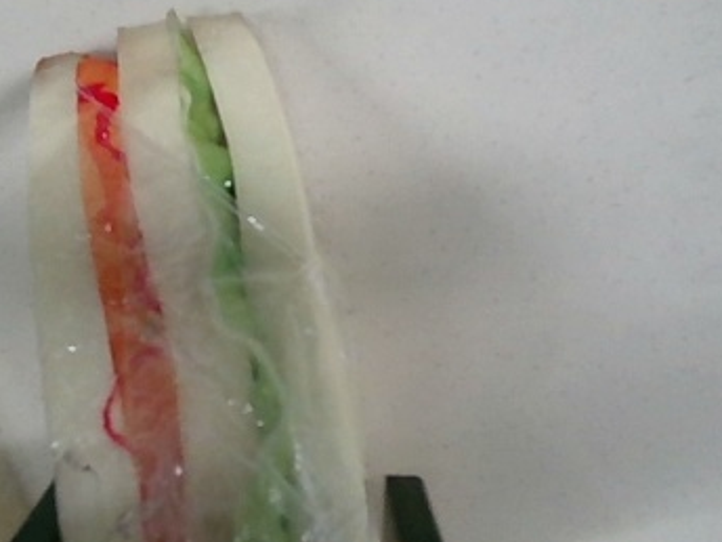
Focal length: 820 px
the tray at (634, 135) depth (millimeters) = 175
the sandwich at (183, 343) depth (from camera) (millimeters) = 126
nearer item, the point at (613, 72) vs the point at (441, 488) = point at (613, 72)
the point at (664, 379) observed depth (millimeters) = 192
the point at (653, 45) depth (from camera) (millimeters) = 169
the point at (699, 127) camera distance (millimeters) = 174
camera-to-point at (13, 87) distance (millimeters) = 170
